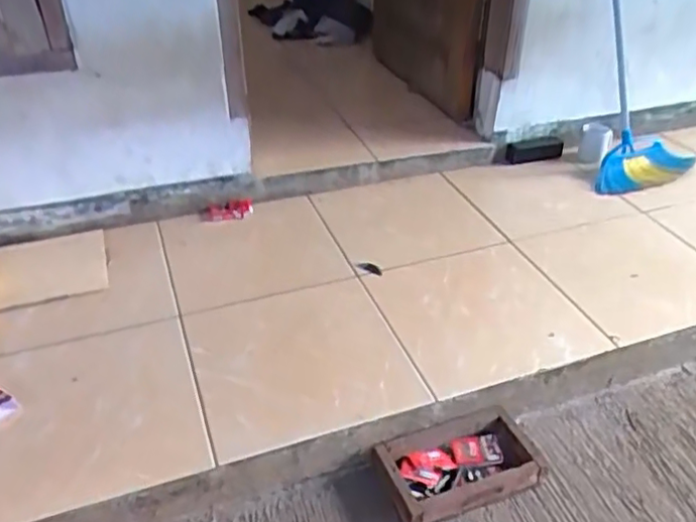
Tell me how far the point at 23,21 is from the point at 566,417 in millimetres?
1348

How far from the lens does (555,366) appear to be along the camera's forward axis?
1.26 metres

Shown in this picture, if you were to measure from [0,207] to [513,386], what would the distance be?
3.924ft

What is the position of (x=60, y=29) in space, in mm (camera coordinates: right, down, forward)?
(-596, -479, 1315)

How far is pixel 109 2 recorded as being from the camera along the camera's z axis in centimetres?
130.7

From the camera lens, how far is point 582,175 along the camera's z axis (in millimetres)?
1925

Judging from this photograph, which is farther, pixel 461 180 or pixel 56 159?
pixel 461 180

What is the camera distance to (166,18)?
134.4cm

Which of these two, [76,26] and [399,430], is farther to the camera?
[76,26]

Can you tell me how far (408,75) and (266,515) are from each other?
5.062ft

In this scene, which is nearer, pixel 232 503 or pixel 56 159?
pixel 232 503

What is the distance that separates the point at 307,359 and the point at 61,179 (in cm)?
71.6

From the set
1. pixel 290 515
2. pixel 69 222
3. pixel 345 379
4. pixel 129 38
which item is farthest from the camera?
pixel 69 222

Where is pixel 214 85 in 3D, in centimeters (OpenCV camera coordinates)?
(-30.8, -40.5, 146.1)

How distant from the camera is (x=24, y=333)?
4.270 feet

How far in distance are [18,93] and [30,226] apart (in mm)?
320

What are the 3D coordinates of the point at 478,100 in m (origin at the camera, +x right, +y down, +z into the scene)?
(0.358, -0.441, 1.742)

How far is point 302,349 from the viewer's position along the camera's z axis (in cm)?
128.1

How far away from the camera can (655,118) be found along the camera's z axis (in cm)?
223.4

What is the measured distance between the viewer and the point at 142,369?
47.56 inches

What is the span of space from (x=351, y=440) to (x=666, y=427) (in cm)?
64.7

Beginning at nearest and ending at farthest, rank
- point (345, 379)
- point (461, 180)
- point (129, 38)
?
point (345, 379) < point (129, 38) < point (461, 180)

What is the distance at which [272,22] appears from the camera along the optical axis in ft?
8.68
